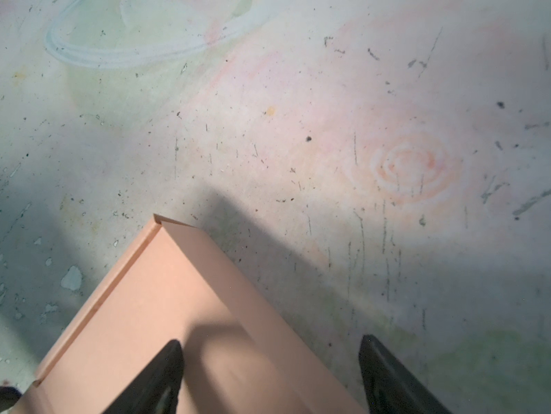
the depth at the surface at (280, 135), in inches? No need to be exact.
~6 inches
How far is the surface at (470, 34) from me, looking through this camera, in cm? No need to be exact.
~13 centimeters
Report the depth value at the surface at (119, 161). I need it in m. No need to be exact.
~0.18 meters
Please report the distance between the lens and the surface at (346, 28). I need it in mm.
~156 millimeters
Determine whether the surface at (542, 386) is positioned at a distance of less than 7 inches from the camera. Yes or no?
yes
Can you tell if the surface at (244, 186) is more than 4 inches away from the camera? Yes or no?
yes
